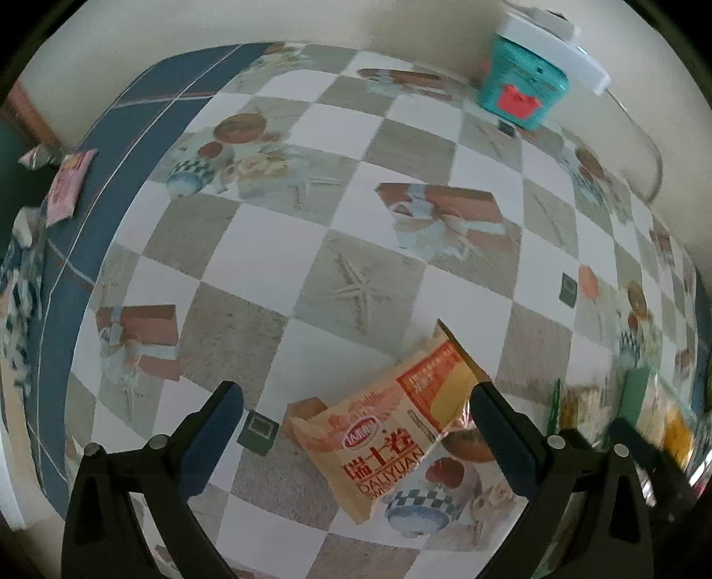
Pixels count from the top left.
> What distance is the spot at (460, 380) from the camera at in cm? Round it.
about 13 centimetres
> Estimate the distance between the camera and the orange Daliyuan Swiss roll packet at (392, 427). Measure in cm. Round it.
about 12 centimetres
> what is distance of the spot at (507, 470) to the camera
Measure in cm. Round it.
about 7 centimetres
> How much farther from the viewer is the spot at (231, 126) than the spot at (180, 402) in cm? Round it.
about 5 centimetres
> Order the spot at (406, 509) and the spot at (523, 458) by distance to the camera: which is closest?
the spot at (523, 458)
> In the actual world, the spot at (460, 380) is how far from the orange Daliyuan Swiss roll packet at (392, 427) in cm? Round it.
about 4 centimetres
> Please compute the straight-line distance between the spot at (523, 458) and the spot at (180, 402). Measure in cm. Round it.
about 18 centimetres
